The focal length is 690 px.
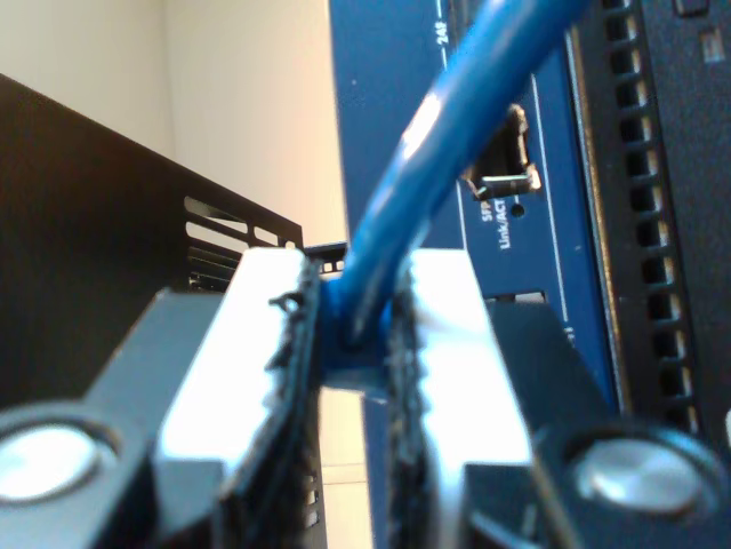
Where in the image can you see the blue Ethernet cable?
(423,173)

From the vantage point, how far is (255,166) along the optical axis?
299.1 centimetres

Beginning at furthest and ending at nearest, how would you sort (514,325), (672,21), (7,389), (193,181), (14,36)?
(14,36)
(193,181)
(7,389)
(672,21)
(514,325)

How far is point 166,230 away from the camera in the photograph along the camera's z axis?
37.9 cm

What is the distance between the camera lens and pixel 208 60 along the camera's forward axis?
10.636ft

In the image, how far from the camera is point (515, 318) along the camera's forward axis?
0.09m

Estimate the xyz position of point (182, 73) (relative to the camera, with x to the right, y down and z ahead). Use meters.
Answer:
(-0.901, -0.931, 3.289)

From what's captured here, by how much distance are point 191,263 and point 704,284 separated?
336 millimetres

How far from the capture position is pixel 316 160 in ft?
9.26

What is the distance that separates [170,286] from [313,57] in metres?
2.77

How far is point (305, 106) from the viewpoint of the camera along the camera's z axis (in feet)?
9.55

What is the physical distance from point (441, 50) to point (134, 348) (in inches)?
3.40

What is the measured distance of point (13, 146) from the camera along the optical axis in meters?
0.27

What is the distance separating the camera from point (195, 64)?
10.714ft

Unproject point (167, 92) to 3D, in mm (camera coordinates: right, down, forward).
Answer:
(-972, -846, 3293)

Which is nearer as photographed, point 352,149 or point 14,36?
point 352,149

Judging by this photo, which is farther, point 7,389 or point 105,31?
point 105,31

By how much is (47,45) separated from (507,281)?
2.78 meters
